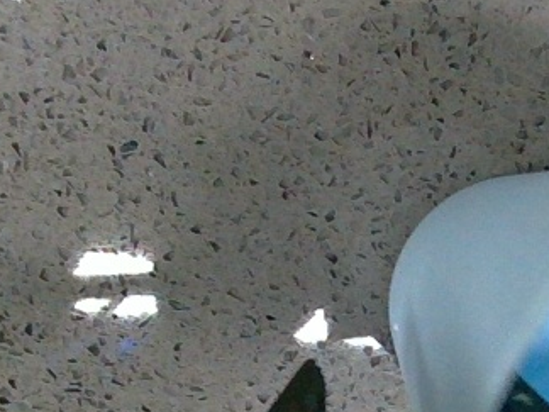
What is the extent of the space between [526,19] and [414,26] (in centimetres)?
2.6

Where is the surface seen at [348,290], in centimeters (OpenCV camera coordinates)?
(1.7, 2.0, 15.4)

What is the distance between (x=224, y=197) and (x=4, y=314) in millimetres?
54

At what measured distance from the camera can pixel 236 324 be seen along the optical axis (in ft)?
0.503

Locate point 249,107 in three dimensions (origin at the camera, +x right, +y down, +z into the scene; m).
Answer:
(-0.005, -0.021, 0.149)

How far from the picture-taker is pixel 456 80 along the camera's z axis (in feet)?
0.495

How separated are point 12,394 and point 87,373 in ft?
0.054

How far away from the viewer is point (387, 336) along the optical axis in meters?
0.155

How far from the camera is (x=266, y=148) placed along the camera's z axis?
150mm

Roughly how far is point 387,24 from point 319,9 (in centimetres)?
1.5

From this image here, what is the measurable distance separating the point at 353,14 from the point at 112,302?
0.081 meters

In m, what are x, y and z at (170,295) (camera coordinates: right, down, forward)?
(-0.023, 0.020, 0.152)

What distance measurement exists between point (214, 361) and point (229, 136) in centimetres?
5.1

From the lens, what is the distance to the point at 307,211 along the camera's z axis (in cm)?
15.2

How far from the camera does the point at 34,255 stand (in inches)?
5.85

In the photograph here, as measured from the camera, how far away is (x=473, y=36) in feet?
0.493

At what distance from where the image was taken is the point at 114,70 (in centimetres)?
14.6

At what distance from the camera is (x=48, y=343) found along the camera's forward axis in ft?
0.494
